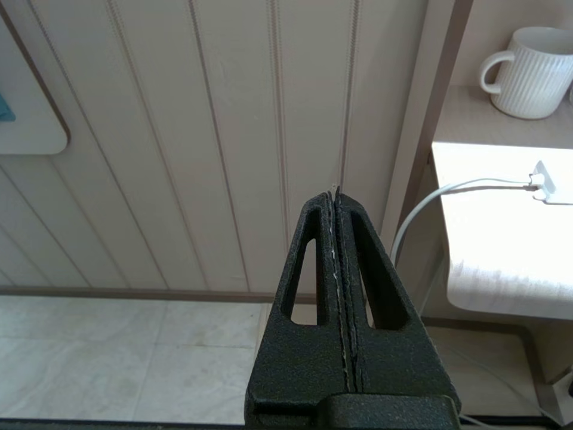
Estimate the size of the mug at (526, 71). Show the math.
Real size ~ 12.0 cm
Opposite edges: (505, 113), (550, 27)
Size in the image = sqrt((550 - 505)**2 + (113 - 27)**2) = 97 px
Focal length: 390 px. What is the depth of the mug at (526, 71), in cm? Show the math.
Distance from the camera = focal length * real size / size in the image = 390 * 12.0 / 97 = 48.2 cm
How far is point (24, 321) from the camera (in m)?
1.104
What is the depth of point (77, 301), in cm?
112.7
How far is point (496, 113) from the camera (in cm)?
52.8
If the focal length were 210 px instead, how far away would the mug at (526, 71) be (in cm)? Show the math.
Distance from the camera = focal length * real size / size in the image = 210 * 12.0 / 97 = 26.0 cm
